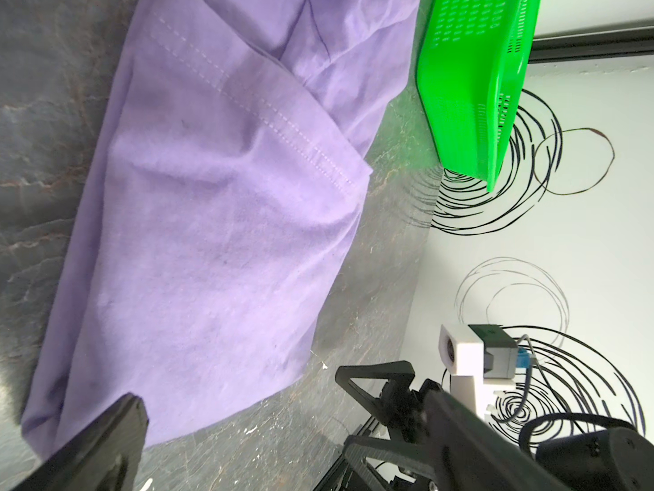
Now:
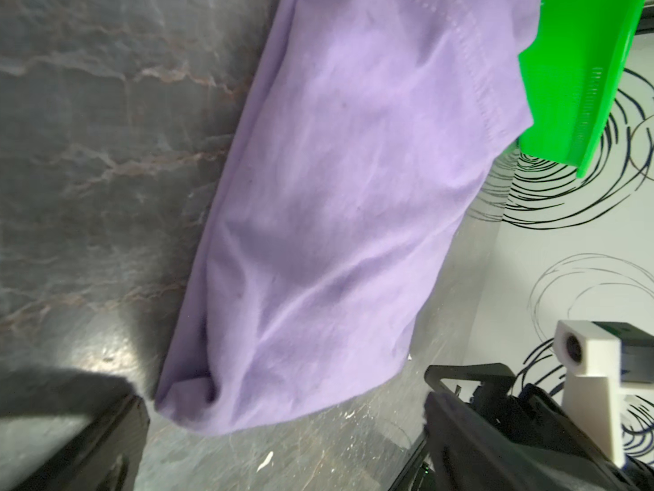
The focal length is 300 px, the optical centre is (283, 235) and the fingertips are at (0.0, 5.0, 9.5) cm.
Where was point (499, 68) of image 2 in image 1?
[327, 141]
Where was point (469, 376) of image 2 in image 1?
[373, 375]
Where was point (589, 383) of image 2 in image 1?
[460, 381]
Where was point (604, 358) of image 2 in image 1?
[470, 359]
